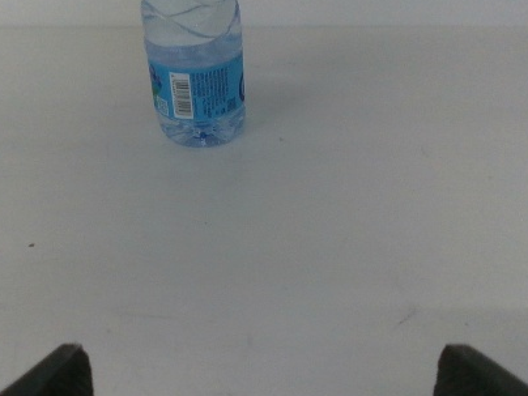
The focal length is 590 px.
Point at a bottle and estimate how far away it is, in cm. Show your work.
Location: (190, 17)
Endpoints: (149, 70), (242, 65)
Apparent size = √((242 − 149)² + (70 − 65)²) = 93 px
True size ≈ 6.2 cm
Depth = focal length × true size / apparent size = 590 × 6.2 / 93 = 39.3 cm
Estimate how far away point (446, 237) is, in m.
0.334
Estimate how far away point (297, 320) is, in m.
0.292
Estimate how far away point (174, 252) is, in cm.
33.6
